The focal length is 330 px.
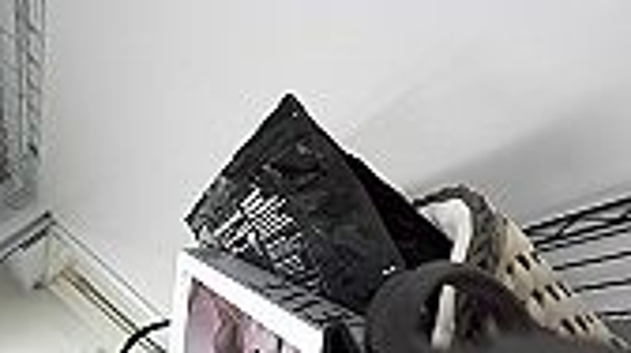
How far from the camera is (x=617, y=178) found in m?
0.332

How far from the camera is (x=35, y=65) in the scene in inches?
29.26

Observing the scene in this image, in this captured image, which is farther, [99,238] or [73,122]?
[99,238]

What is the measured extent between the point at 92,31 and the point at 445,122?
628 mm

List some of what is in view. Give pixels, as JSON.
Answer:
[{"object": "dark pouch", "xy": [302, 227]}]

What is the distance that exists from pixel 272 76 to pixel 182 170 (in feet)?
1.117

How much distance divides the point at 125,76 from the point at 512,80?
62.7cm

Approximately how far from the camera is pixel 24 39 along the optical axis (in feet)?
2.298

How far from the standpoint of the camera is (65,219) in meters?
1.251

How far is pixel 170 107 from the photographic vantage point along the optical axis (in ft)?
1.970

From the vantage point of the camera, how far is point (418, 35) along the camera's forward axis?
13.76 inches

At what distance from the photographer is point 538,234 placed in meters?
0.400

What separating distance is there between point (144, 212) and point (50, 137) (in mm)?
345

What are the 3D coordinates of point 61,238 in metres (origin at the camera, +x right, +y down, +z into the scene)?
(-1.038, 0.251, 1.384)

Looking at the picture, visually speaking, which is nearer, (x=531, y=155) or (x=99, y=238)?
(x=531, y=155)

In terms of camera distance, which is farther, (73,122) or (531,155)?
(73,122)

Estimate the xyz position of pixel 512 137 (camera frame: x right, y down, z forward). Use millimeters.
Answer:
(227, -47, 359)

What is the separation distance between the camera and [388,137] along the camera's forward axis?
43.0cm
